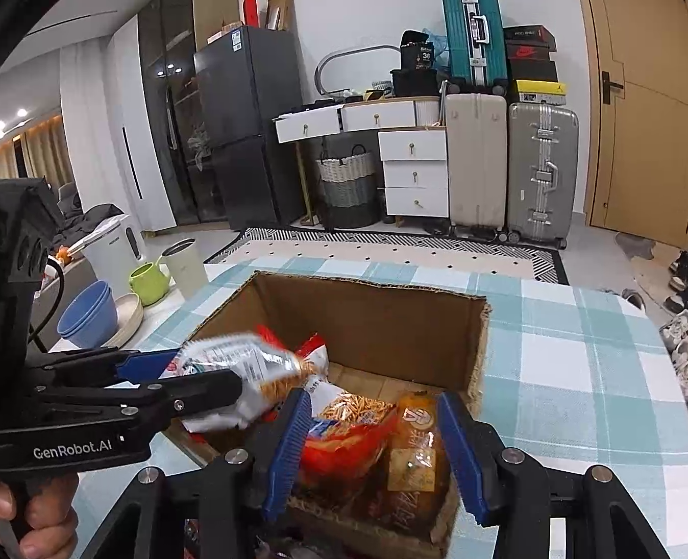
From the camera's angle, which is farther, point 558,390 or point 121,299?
point 121,299

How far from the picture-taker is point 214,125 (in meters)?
2.258

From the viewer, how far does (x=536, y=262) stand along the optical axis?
4.424 ft

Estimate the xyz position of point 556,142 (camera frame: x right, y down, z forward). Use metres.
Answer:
(1.065, -0.759, 1.242)

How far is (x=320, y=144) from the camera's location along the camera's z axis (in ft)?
7.434

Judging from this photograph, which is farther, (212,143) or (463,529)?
(212,143)

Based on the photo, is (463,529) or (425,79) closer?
(463,529)

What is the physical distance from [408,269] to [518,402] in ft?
1.061

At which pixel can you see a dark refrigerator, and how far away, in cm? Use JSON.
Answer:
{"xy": [252, 124], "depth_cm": 208.3}

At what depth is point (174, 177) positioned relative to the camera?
290.0 cm

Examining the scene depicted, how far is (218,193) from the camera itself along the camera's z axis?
2695 millimetres

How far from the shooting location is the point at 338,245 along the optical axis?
196.2 cm

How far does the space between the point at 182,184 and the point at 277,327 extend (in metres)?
3.255

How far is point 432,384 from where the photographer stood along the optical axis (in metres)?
0.281

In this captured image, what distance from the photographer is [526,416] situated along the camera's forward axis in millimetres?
233

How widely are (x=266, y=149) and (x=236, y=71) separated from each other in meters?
0.718

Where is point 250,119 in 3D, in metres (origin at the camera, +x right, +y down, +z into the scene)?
(-0.714, -1.211, 2.069)

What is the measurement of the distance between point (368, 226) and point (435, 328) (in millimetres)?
1970
